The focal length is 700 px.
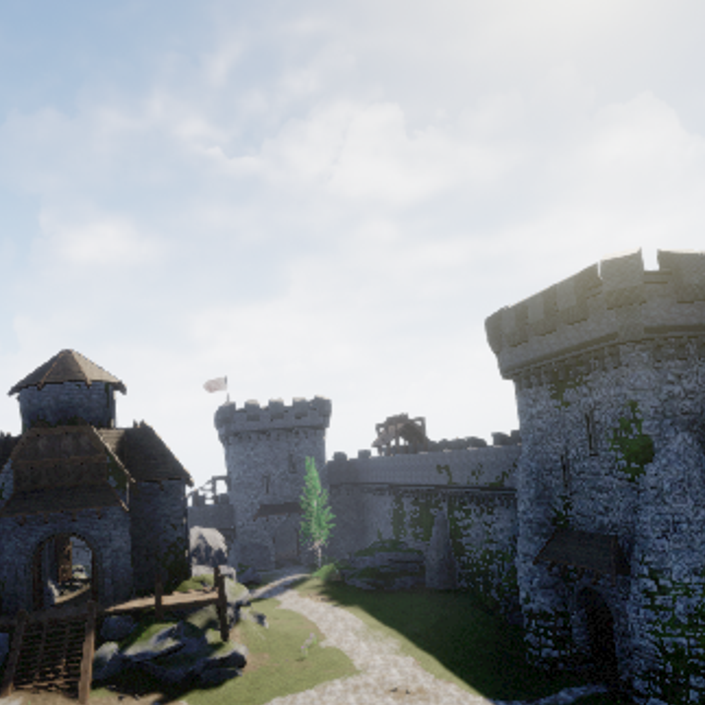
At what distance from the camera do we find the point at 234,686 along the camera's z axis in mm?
31316

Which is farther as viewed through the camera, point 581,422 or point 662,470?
point 581,422

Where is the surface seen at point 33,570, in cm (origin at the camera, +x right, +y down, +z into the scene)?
(-1587, 1098, 3412)

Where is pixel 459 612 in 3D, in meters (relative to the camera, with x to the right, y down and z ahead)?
(6.70, 16.54, 43.49)

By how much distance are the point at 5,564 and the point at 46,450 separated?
579cm

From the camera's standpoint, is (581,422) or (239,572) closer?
(581,422)

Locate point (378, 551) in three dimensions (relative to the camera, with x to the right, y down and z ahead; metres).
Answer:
(2.09, 16.52, 56.73)

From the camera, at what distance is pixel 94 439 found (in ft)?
118

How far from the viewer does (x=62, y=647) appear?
98.9 ft

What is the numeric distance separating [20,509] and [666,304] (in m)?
30.6

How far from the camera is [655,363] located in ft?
87.2

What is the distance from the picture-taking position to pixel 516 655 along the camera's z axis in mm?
33961

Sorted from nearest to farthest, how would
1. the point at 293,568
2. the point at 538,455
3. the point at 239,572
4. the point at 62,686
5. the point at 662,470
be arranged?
the point at 662,470, the point at 62,686, the point at 538,455, the point at 239,572, the point at 293,568

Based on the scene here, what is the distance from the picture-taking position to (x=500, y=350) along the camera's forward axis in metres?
35.7

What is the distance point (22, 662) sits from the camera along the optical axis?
29.5 meters

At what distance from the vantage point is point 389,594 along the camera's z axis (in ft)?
169

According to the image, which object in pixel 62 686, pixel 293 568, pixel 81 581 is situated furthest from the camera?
pixel 293 568

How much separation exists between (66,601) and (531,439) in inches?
1149

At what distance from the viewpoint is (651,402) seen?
2623 cm

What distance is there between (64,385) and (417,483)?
30026mm

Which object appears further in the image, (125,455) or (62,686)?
(125,455)

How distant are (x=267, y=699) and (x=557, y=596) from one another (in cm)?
1391

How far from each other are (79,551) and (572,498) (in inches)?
2204
